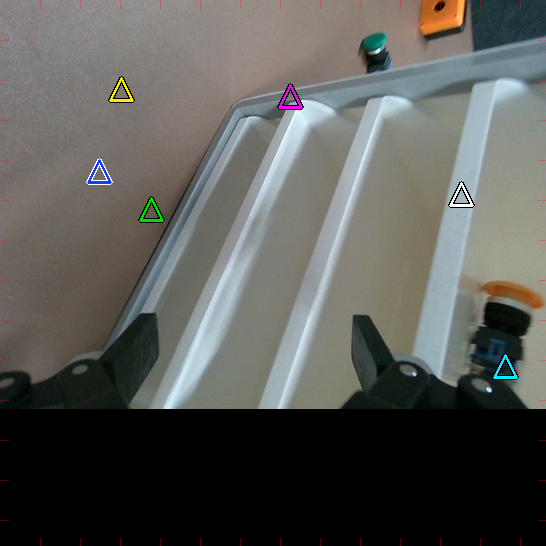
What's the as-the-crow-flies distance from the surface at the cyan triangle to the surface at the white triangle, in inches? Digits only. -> 5.7
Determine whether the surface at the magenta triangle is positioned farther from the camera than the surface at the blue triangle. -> yes
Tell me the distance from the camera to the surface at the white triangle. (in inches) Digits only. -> 6.3
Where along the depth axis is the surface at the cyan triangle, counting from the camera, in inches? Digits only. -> 8.7
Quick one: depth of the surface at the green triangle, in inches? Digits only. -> 10.7
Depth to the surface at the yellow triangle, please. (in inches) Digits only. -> 9.7
